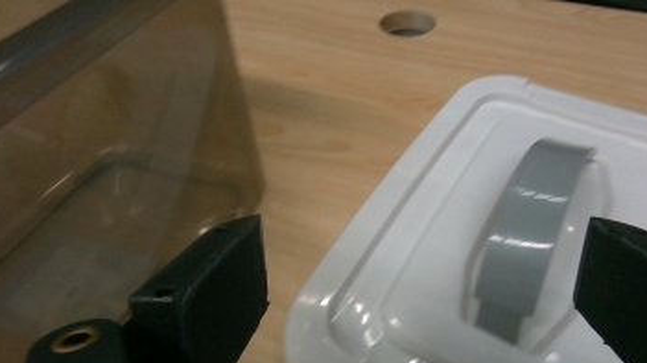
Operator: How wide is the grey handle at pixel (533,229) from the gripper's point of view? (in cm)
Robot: About 2.6 centimetres.
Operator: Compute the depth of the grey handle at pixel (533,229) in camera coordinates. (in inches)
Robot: About 6.2 inches.
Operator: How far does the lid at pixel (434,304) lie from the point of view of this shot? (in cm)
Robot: About 18.4 centimetres.
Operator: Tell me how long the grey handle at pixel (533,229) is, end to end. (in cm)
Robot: About 9.1 centimetres.
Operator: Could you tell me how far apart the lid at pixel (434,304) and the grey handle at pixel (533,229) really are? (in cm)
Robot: About 5.7 centimetres.
